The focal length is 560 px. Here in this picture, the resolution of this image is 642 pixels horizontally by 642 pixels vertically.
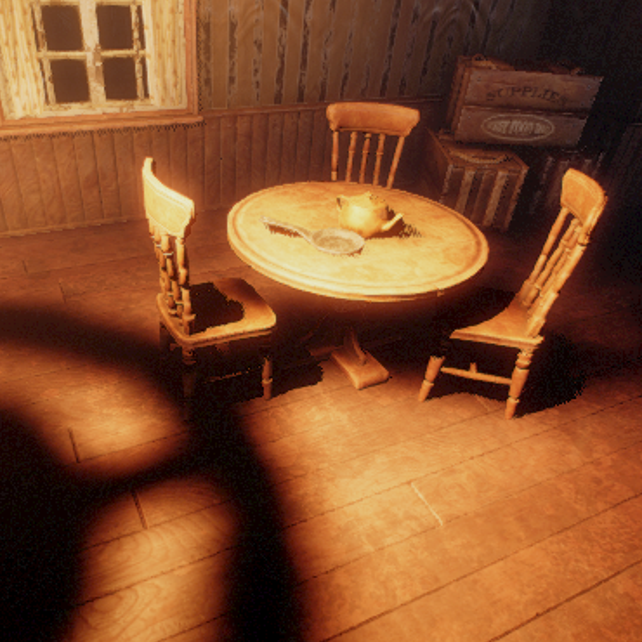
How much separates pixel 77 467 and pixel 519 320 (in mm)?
2352

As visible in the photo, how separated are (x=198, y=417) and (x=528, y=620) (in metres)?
1.73

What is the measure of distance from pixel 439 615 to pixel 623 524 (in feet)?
3.48

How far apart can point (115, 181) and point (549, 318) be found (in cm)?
354

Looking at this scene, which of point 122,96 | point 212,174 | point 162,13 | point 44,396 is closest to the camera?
point 44,396

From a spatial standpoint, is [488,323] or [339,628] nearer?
[339,628]

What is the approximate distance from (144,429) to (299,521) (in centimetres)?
94

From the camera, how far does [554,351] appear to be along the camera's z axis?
3795mm

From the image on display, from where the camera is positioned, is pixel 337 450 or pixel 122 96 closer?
pixel 337 450

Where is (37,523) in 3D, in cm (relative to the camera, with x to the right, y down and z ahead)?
(-122, 87, 221)

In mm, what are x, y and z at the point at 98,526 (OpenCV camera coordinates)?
(-964, 887, 2240)

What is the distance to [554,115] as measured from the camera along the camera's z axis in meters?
5.22

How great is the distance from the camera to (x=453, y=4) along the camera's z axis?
5.46 metres

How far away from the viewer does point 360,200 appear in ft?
9.78

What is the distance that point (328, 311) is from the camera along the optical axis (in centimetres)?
336

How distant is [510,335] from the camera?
2901mm

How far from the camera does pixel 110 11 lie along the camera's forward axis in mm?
6882

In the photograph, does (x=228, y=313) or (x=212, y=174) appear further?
(x=212, y=174)

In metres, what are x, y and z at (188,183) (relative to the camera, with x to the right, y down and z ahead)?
(-1.20, -1.21, 4.92)

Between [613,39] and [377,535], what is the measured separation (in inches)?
209

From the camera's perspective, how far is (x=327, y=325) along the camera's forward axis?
340cm

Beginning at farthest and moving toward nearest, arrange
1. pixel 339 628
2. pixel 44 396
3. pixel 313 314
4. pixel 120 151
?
pixel 120 151
pixel 313 314
pixel 44 396
pixel 339 628

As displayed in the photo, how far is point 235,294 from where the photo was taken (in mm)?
2951
